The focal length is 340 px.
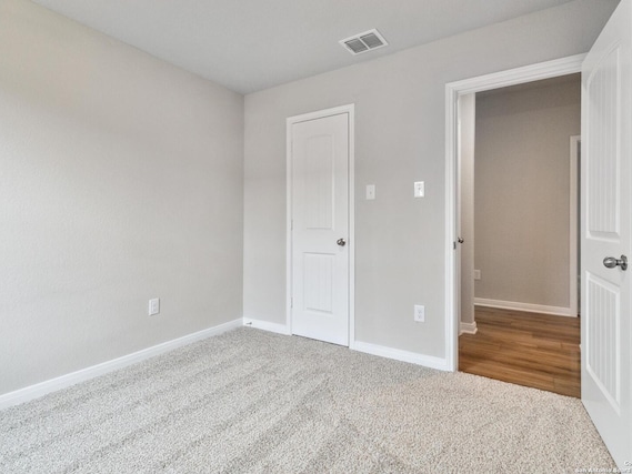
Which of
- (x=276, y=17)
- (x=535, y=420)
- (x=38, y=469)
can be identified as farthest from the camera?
(x=276, y=17)

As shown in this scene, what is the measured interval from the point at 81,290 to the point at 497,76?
3.09 m

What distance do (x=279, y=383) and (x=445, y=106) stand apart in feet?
7.26

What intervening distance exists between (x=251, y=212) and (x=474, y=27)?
93.6 inches

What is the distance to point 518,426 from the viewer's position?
174 cm

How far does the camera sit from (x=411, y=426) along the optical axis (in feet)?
5.70

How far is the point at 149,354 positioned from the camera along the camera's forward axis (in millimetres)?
2680

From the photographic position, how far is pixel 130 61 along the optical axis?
2.53 metres

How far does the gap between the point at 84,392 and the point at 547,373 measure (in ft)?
10.0

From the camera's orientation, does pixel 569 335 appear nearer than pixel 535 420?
No

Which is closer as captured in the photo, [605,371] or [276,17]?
[605,371]

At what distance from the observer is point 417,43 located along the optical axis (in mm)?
2499

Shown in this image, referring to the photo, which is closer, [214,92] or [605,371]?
[605,371]

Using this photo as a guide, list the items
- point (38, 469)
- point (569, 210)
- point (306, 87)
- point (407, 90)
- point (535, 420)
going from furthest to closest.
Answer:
point (569, 210)
point (306, 87)
point (407, 90)
point (535, 420)
point (38, 469)

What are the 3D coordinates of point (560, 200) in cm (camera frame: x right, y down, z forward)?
(279, -42, 392)

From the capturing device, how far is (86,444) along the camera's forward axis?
5.27ft

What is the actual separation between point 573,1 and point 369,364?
263 cm

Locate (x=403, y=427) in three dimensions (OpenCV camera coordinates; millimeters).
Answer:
(441, 961, 1726)

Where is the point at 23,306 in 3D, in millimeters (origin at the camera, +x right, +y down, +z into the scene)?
(-1725, 413, 2023)

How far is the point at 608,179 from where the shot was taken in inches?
60.1

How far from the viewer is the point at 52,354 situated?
214 centimetres

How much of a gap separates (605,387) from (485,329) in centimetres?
195

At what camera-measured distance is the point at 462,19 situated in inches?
86.7
